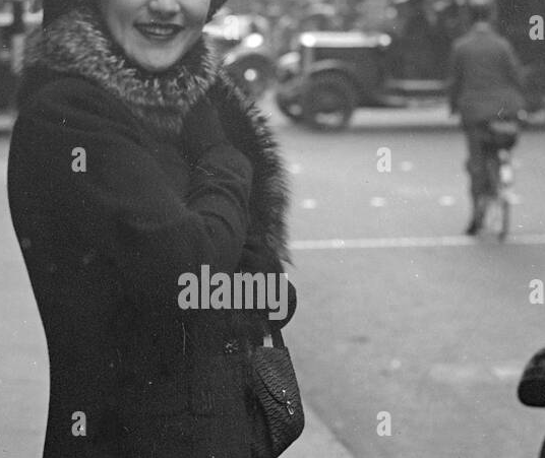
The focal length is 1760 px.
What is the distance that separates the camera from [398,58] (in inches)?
582

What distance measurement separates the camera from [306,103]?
17.7 metres

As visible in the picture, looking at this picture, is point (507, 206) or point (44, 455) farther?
point (507, 206)

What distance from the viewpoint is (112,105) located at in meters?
2.64

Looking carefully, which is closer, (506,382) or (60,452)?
(60,452)

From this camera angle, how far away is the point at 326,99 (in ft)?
57.6

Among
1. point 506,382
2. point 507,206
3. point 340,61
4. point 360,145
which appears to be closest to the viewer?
point 506,382

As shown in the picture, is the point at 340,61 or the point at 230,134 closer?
the point at 230,134

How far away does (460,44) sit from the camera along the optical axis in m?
4.84

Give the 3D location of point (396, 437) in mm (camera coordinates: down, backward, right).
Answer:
(846, -7146, 502)

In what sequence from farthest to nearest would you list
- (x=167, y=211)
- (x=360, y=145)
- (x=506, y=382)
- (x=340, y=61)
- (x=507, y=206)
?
(x=340, y=61) > (x=360, y=145) > (x=507, y=206) > (x=506, y=382) > (x=167, y=211)

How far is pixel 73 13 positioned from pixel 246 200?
38cm

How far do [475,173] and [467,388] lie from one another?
84.4 inches

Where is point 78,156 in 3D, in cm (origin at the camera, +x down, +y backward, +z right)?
(-11, -261, -29)

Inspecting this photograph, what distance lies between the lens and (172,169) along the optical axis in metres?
2.68

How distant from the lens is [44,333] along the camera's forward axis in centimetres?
280

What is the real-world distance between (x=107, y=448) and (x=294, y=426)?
302mm

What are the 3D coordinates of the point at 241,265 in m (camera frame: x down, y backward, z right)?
(0.06, -2.70, -0.05)

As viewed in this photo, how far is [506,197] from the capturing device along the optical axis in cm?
1054

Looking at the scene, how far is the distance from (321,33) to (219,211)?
7676 mm

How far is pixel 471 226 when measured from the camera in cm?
1141

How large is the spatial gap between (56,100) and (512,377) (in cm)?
567

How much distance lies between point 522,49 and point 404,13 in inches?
162
